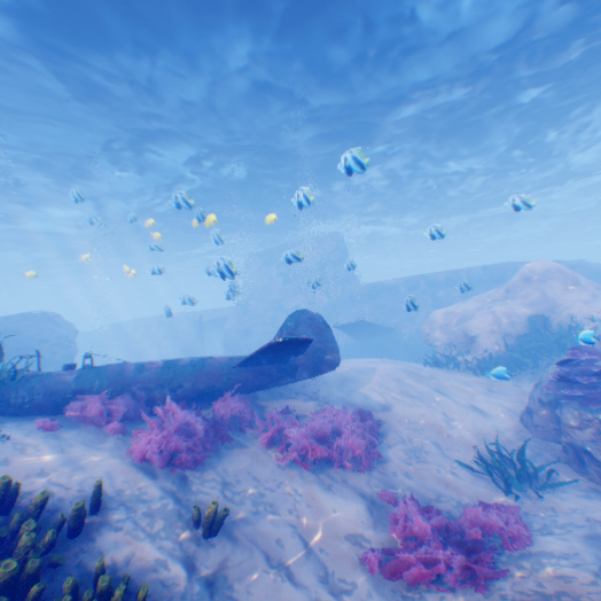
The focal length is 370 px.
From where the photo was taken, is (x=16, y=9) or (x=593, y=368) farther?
(x=16, y=9)

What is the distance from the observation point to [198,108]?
47.6 feet

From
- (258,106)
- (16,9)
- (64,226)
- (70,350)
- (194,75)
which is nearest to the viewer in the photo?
(16,9)

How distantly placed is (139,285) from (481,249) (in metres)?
54.3

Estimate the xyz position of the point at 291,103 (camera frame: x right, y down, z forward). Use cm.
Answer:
(-32, -784, 1464)

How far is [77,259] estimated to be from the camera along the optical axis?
38.9 m

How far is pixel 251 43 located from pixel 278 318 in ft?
60.6

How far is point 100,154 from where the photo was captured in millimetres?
17469

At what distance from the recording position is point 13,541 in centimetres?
458

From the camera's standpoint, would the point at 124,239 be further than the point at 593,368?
Yes

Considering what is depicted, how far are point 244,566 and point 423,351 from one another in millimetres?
19943

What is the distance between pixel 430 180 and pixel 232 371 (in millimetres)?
20899

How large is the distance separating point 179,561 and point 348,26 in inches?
532

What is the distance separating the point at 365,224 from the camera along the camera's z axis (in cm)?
3424

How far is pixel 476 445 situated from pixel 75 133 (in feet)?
61.2

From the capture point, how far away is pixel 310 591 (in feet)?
16.4

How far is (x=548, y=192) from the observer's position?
2898 cm

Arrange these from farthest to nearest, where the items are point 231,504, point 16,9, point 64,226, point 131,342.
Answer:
point 131,342 → point 64,226 → point 16,9 → point 231,504

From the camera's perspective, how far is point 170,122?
15287 millimetres

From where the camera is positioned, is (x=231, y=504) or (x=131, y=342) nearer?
(x=231, y=504)

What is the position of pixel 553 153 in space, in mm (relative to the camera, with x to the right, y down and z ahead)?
(15079, -8781, 21402)

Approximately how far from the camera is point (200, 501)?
5966 millimetres

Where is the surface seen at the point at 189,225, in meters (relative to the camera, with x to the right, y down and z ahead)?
(-8.91, -6.10, 29.99)
